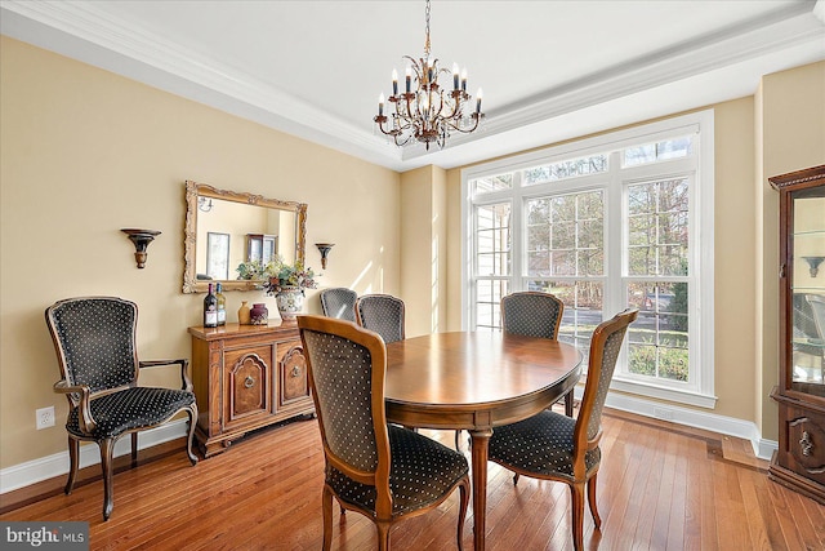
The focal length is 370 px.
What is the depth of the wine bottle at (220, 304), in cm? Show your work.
Edge pixels: (220, 282), (222, 325)
True size: about 34.6 cm
Size in the image = sqrt((222 - 220)^2 + (325 - 282)^2) = 43 px
Distance from the camera = focal length * true size / size in the image = 370 * 34.6 / 43 = 297.7 cm
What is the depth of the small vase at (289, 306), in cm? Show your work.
Edge pixels: (290, 286), (290, 322)
True size: about 31.4 cm
Size in the image = 322 - 286 = 36 px
Distance from the camera = focal length * true size / size in the image = 370 * 31.4 / 36 = 322.7 cm
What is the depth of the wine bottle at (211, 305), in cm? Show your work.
Edge pixels: (210, 283), (210, 328)
True size: about 35.4 cm
Size in the image = 328 - 283 = 45 px
Distance from the camera = focal length * true size / size in the image = 370 * 35.4 / 45 = 291.1 cm
